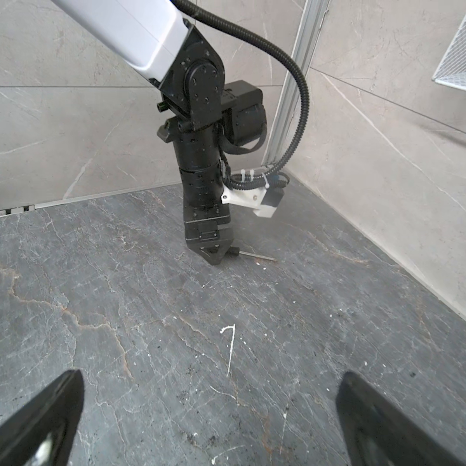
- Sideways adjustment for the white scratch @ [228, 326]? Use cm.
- right 2.6 cm
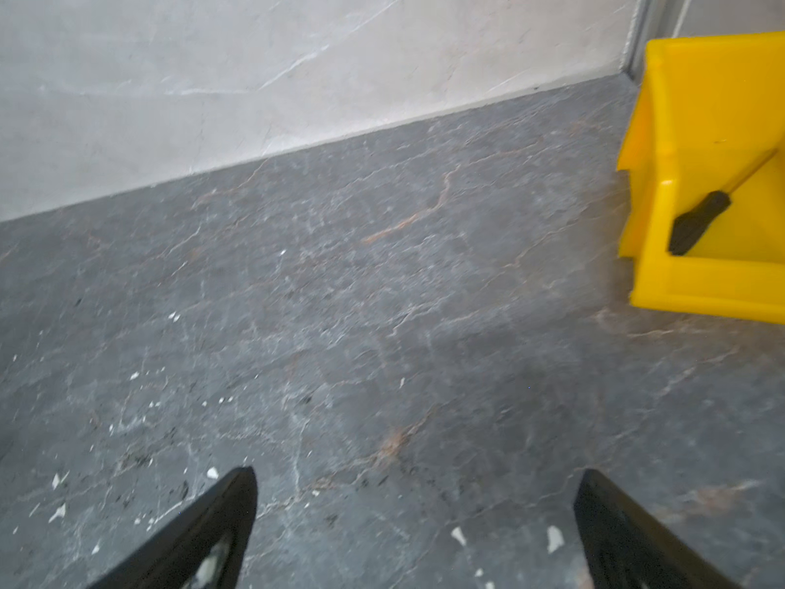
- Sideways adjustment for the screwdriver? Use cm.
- right 19.0 cm
